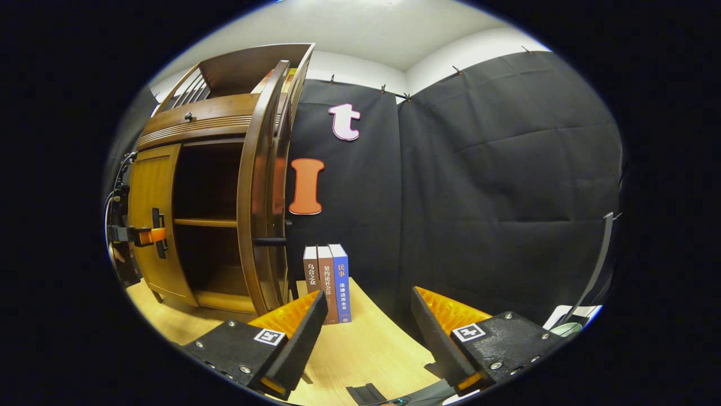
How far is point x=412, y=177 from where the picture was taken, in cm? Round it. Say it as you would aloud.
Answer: one hundred seven centimetres
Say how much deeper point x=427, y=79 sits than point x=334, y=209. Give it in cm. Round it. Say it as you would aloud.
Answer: fifty-one centimetres
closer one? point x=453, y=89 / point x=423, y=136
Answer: point x=453, y=89
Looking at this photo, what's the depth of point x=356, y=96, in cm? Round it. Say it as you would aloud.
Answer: one hundred six centimetres
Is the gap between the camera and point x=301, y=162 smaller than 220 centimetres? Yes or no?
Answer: yes
